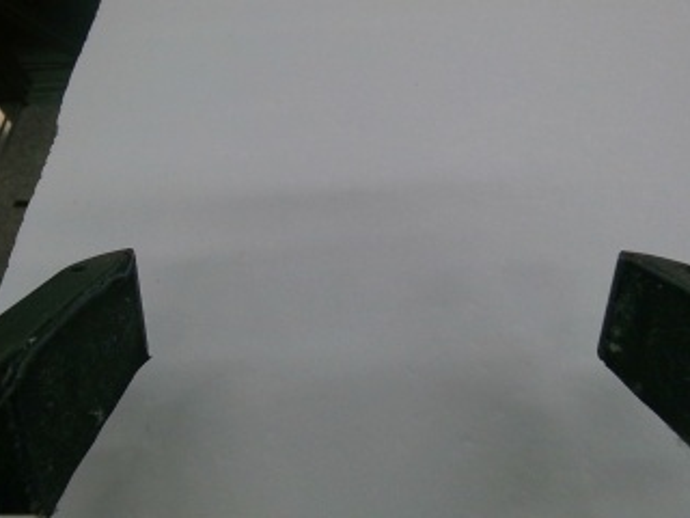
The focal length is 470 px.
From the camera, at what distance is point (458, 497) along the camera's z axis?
11.1 centimetres

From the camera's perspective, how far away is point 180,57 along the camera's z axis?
0.202 metres

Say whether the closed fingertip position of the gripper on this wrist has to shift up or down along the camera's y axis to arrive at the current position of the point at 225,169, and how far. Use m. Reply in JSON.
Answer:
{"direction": "up", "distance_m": 0.034}

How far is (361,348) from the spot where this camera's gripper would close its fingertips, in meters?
0.029

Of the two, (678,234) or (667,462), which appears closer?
(667,462)

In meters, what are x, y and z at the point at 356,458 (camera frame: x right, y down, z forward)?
(0.003, 0.049, 0.115)

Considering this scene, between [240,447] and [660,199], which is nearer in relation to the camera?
[240,447]

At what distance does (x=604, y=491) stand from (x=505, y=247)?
0.070 metres

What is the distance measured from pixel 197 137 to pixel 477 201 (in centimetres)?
10.5

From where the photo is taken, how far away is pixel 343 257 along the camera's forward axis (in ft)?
0.480

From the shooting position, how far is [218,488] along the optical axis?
11.1 cm

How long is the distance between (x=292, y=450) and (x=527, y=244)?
9.3cm

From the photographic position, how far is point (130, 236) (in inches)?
5.96

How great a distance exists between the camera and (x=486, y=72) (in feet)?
0.639

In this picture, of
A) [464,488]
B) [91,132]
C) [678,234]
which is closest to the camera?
[464,488]

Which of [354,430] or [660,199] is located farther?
[660,199]

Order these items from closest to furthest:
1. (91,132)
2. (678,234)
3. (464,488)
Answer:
(464,488)
(678,234)
(91,132)

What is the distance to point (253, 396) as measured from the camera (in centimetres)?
12.3

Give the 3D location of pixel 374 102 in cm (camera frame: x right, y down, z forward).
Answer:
(1.1, -6.2, 18.5)

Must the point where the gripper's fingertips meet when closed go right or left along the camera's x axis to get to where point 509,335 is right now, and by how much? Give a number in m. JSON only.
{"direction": "right", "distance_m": 0.041}

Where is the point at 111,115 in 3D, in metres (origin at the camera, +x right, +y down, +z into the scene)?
(-0.094, -0.058, 0.183)

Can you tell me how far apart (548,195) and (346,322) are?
0.083 metres

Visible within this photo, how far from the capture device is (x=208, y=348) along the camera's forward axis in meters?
0.130

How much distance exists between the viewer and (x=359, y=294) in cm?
14.0

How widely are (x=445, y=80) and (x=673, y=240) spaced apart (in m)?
0.100

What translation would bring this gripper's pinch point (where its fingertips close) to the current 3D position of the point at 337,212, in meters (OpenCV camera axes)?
(-0.007, -0.017, 0.044)
